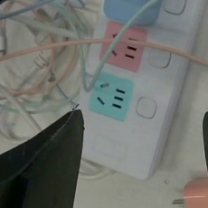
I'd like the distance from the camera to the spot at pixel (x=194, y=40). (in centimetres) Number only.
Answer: 27.1
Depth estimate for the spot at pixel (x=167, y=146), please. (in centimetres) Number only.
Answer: 30.8
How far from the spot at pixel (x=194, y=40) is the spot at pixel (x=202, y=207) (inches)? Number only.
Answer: 5.1
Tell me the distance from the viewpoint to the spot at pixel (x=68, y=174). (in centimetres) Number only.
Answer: 12.7
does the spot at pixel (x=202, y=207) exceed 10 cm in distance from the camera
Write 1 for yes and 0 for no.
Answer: 1
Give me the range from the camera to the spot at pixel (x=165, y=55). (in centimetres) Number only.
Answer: 26.6
